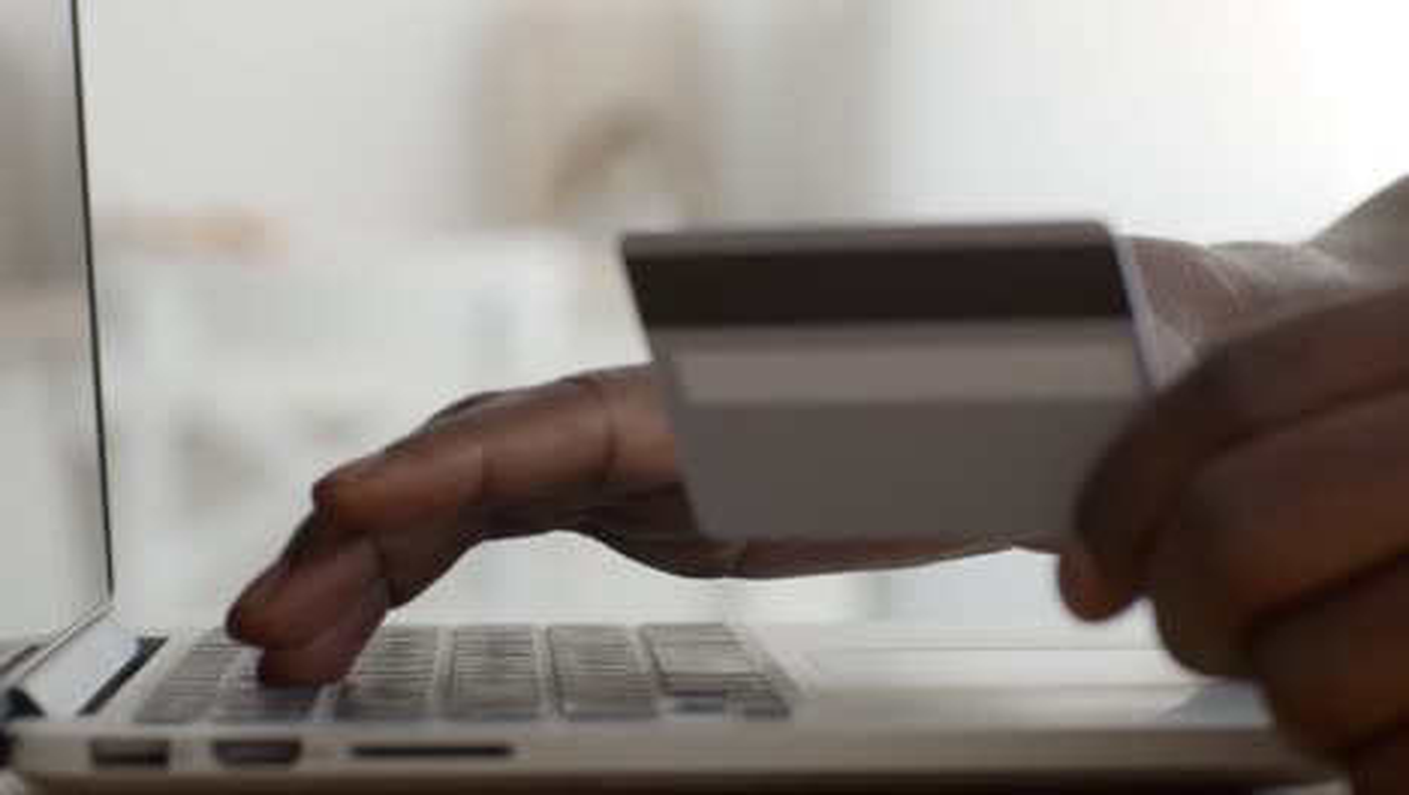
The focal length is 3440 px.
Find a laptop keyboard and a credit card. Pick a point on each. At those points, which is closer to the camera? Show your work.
Laptop keyboard: pixel (486, 679), depth ≈ 64.9 cm
Credit card: pixel (889, 374), depth ≈ 55.9 cm
Depths: 55.9 < 64.9
Answer: credit card
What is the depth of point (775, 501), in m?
0.580
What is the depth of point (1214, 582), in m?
0.520
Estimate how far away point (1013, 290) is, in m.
0.550
